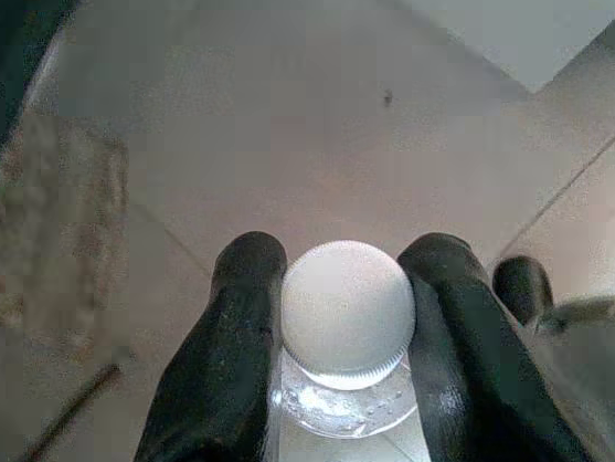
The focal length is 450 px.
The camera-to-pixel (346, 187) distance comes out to 0.63 m.
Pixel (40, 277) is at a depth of 0.80 m.
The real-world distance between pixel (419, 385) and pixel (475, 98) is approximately 0.57 m.
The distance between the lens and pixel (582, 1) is 0.39 m.
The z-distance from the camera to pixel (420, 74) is 0.60 m.
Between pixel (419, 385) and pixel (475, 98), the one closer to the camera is pixel (419, 385).
